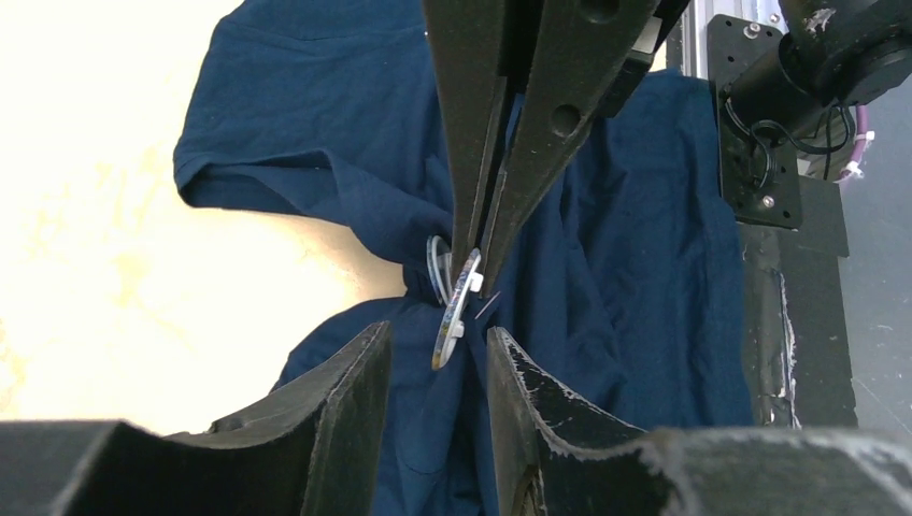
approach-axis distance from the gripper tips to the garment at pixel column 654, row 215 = 17.5 cm
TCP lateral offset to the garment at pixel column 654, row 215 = 15.1 cm to the right
